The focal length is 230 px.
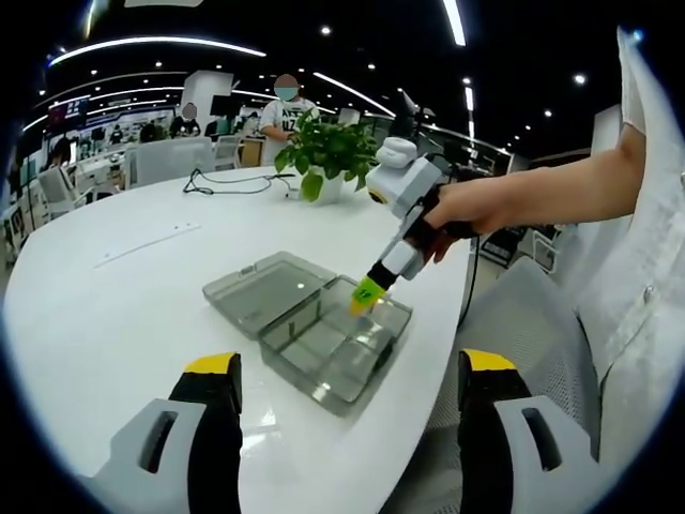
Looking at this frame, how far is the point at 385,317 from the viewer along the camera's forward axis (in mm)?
298

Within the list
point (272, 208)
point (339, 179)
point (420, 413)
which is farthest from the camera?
point (339, 179)

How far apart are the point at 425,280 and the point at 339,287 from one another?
21.4 cm

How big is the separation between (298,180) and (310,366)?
919 millimetres

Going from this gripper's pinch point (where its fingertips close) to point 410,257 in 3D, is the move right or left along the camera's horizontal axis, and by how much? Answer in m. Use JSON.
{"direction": "right", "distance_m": 0.057}

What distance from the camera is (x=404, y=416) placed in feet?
0.623

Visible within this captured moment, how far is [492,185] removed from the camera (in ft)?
0.639

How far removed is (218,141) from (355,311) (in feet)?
9.200

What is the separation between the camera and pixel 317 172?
2.163 ft

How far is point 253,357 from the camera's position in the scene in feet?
0.727

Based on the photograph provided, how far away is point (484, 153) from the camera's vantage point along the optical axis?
4253mm

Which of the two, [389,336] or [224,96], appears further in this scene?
[224,96]

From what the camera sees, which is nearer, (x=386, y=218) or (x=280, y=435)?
(x=280, y=435)

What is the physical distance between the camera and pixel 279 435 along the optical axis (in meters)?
0.151

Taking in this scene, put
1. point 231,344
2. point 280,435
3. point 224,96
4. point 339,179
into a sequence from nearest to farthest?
point 280,435 < point 231,344 < point 339,179 < point 224,96

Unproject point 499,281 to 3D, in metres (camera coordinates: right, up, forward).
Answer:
(0.268, -0.046, 0.333)

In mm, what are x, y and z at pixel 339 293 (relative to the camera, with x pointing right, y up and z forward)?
(-11, -56, 327)

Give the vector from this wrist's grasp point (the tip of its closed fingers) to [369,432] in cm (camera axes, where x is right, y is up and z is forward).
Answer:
(1.8, -11.5, 5.5)

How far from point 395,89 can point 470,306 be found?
5.472 meters

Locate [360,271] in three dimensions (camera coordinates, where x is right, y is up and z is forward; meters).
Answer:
(0.024, -0.031, 0.428)

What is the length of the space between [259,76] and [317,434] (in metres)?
6.274

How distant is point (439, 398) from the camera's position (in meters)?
0.221

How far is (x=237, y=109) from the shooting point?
295.0 centimetres

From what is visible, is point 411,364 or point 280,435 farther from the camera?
point 411,364

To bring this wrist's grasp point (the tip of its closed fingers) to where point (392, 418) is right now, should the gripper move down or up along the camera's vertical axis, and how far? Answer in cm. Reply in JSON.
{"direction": "down", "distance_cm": 11.1}

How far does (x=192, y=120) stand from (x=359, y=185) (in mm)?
3765

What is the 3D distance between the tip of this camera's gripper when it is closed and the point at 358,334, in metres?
0.177
